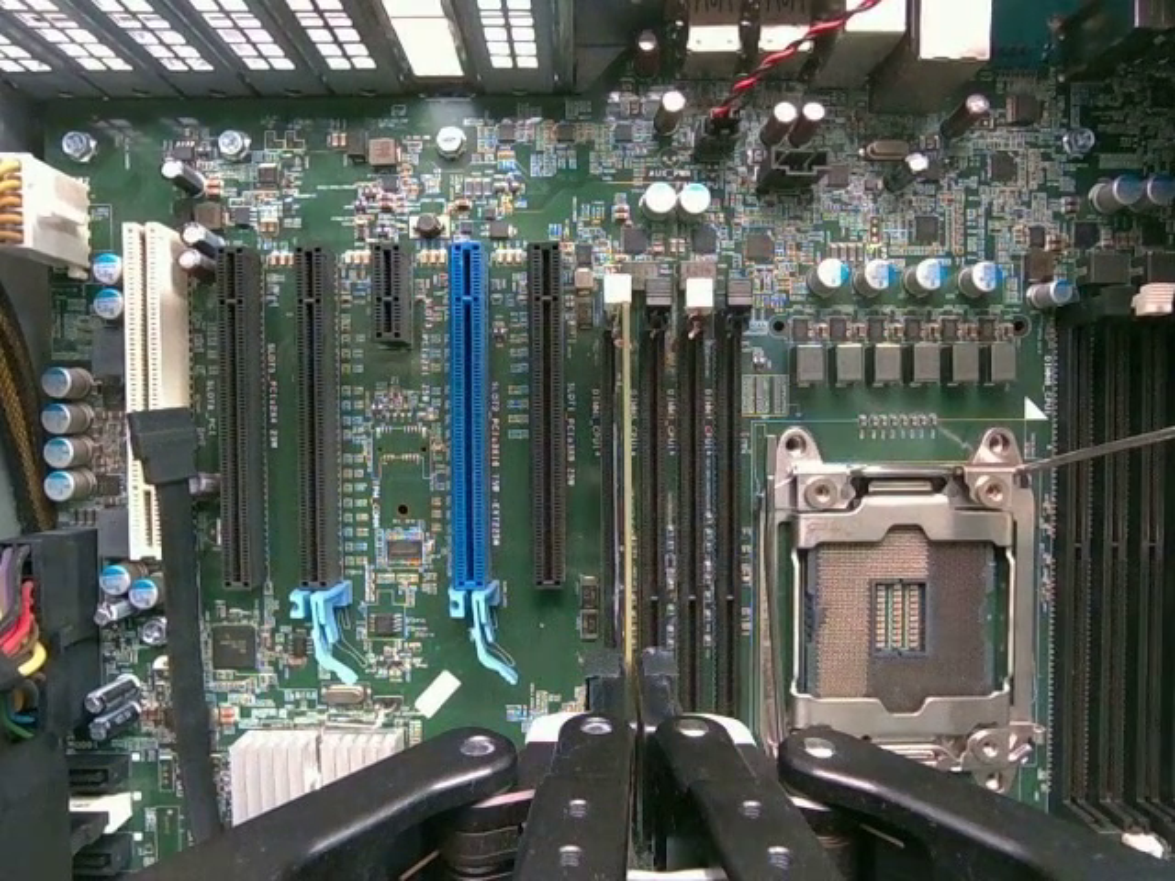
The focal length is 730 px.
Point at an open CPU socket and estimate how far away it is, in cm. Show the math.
Position in the image: (904, 597)
Edge pixels: (773, 613), (1033, 605)
Size in pixels = √((1033 - 773)² + (613 - 605)²) = 260 px
Real size ≈ 7.3 cm
Depth = focal length · real size / size in pixels = 730 · 7.3 / 260 = 20.5 cm
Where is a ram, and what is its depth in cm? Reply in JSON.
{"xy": [626, 478], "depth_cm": 19.2}
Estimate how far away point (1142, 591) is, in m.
0.199
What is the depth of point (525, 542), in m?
0.199
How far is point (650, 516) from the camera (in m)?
0.196
